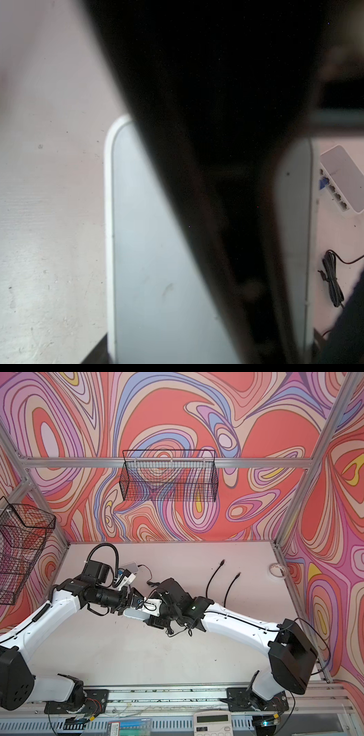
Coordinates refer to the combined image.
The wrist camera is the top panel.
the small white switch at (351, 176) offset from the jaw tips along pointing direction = 285 millimeters
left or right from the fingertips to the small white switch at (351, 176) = right
